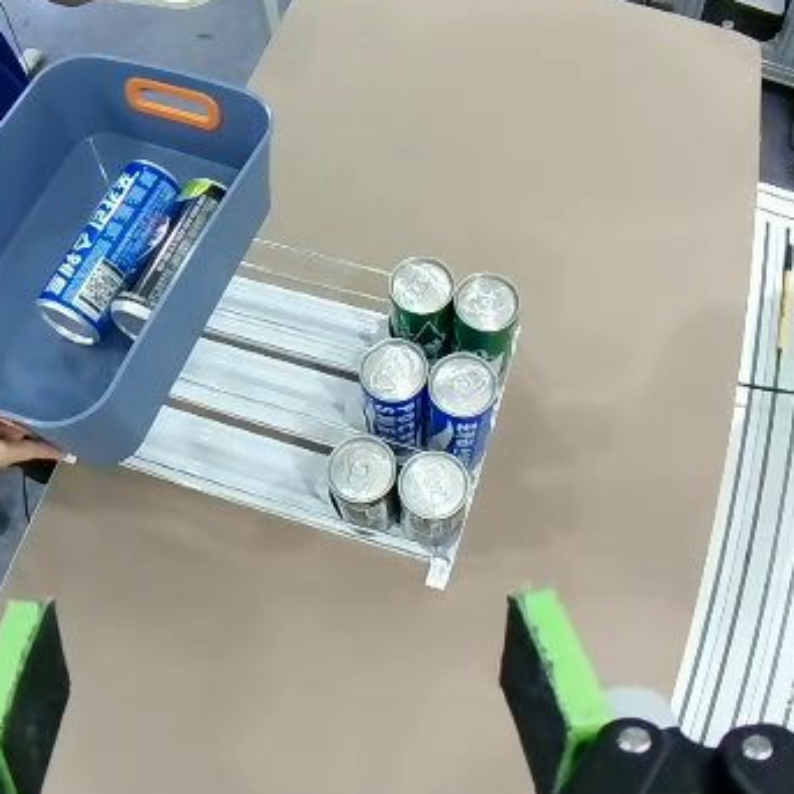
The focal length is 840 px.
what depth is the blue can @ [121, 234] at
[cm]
Roughly 56.0 cm.

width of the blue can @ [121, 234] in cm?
Around 4.5 cm, I'd say.

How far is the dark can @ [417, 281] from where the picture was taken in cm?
It's about 64.7 cm away.

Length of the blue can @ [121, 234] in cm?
Looks like 13.7 cm.

